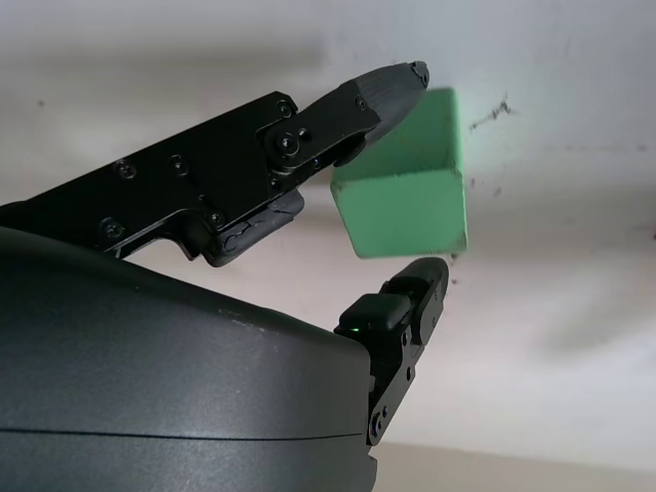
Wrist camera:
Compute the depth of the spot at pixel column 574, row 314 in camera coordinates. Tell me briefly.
Its depth is about 0.279 m.
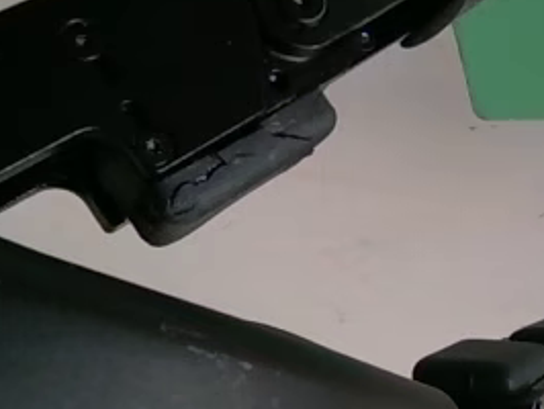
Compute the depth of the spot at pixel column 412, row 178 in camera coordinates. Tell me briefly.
Its depth is about 0.317 m.
